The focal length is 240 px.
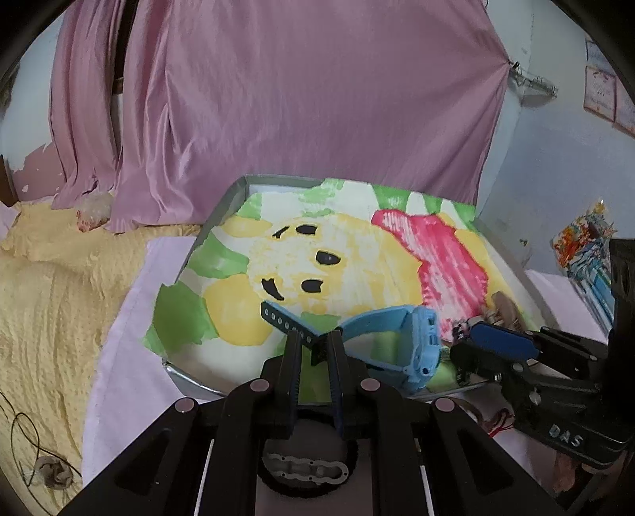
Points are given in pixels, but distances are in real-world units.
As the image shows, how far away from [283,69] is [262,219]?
71.5 cm

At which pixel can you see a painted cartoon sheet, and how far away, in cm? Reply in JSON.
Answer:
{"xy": [337, 246], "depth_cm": 24.0}

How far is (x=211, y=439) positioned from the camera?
63 mm

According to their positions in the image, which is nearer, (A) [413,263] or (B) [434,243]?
(A) [413,263]

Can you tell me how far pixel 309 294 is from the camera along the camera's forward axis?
18.8 cm

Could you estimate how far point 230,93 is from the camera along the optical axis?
1.966 ft

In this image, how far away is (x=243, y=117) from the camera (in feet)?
2.17

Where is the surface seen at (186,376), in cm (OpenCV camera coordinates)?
(-5.8, 4.6, 9.4)

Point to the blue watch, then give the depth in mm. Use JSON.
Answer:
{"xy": [413, 341], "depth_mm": 123}

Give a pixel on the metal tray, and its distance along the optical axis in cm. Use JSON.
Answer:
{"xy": [222, 210], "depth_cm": 21.9}

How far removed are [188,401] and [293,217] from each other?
223mm

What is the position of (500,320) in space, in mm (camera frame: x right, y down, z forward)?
(153, 36, 156)

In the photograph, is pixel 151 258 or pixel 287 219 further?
pixel 287 219

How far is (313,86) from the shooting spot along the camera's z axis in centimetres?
64.8

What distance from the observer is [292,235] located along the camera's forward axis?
0.786 feet

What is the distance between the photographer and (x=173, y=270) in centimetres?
18.6

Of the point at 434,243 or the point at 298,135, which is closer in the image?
the point at 434,243

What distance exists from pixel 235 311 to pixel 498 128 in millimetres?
1437

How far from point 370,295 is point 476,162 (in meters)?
1.14

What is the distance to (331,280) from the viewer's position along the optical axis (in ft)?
0.67
